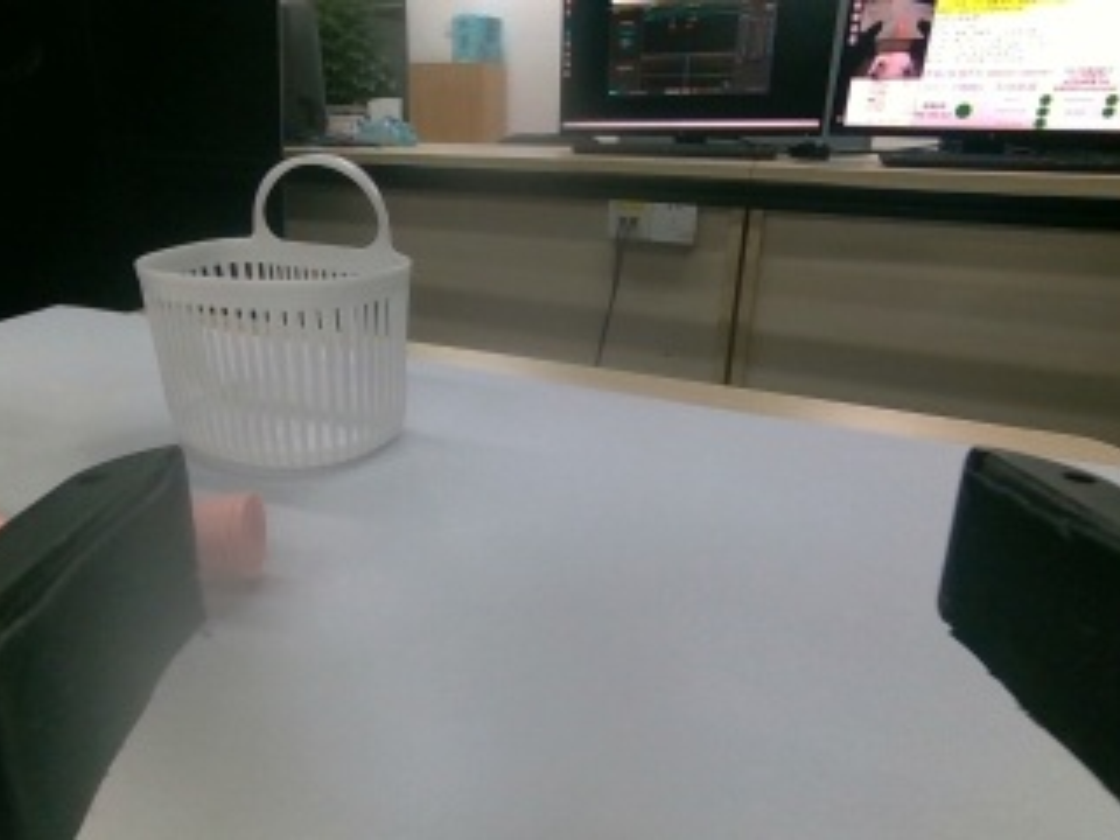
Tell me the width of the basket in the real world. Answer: around 0.126m
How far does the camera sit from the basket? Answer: around 0.332m
